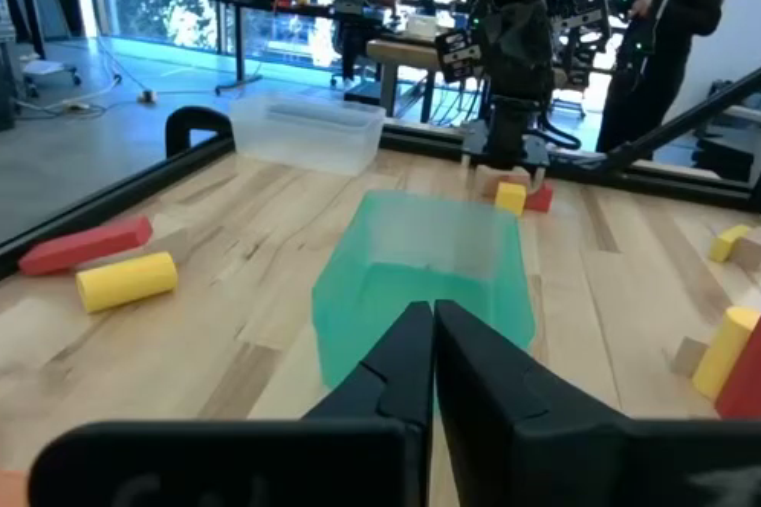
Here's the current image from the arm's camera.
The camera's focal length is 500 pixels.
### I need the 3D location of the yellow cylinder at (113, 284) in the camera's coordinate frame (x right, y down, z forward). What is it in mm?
(-188, 33, 341)

